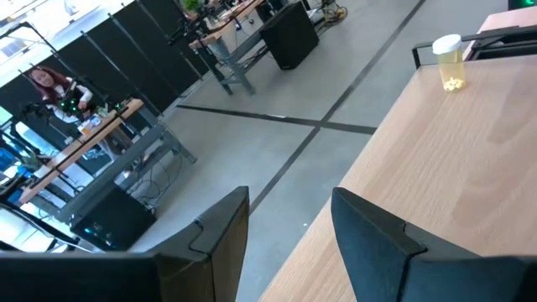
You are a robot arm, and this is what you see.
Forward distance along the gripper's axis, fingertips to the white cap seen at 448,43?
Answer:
22.5 centimeters
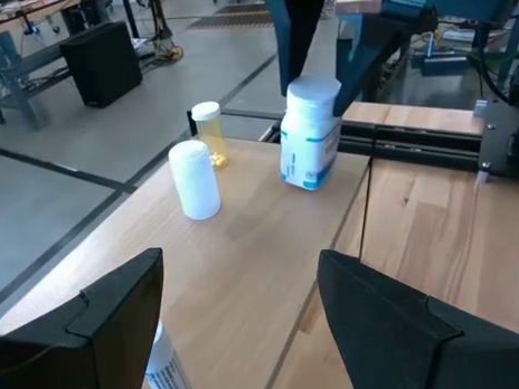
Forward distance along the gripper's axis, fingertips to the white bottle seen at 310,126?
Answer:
17.0 centimeters
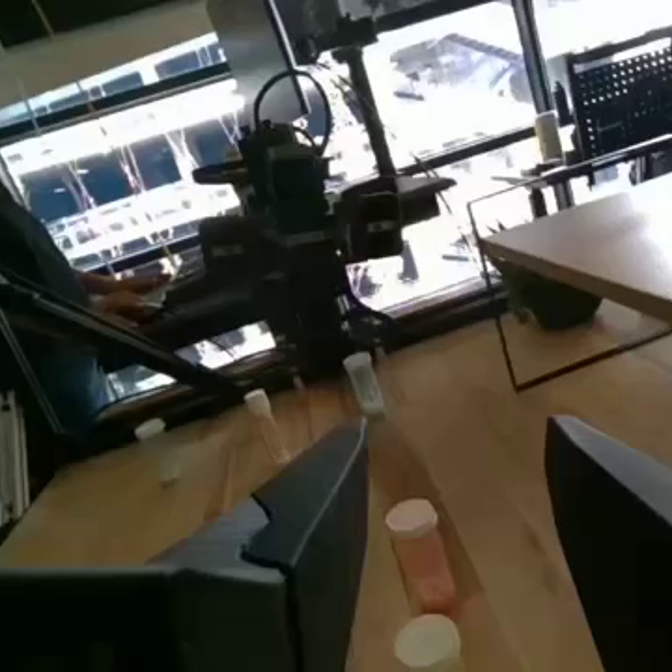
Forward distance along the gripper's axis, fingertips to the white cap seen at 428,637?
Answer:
8.9 centimeters
